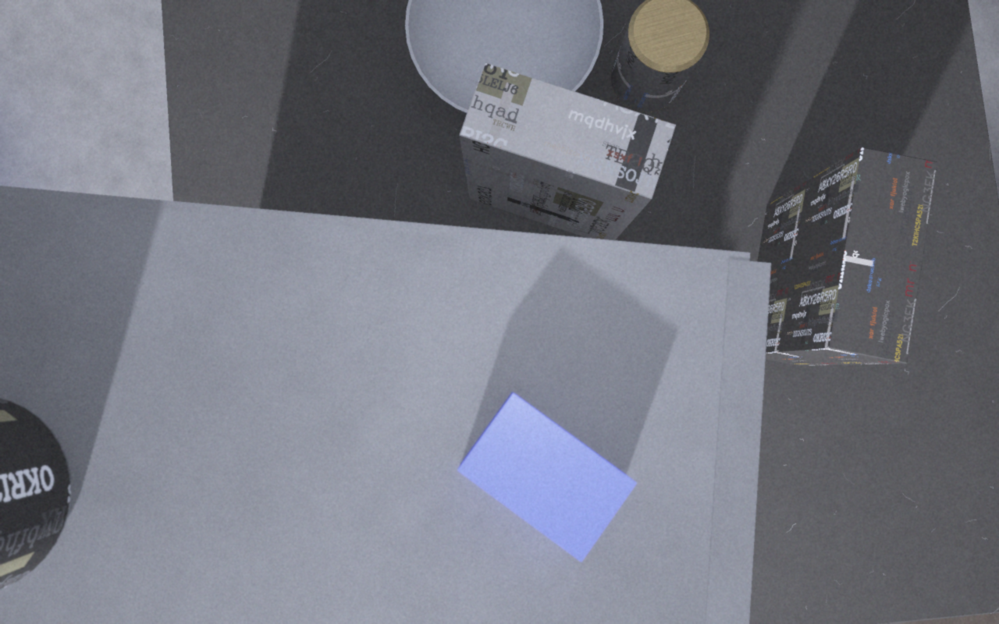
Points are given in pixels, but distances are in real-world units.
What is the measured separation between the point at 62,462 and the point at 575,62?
0.61m

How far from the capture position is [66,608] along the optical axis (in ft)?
0.90

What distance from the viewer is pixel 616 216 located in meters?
0.63

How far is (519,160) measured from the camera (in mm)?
564

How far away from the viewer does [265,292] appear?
285 mm

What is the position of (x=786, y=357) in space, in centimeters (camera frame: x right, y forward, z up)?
(27.0, 68.2, -4.3)

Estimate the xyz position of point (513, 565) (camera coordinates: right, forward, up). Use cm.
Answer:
(0.5, 27.7, -9.7)

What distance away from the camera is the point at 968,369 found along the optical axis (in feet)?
2.44

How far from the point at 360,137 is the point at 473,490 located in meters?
0.56

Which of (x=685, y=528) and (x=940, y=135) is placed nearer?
(x=685, y=528)

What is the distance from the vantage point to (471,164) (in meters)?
0.62

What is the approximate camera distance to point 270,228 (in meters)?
0.29

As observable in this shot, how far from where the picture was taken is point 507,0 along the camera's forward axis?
765 millimetres

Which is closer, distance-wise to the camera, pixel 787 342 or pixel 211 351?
pixel 211 351

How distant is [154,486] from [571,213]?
469 mm

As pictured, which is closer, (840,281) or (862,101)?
(840,281)

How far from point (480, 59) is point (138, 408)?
0.58 meters
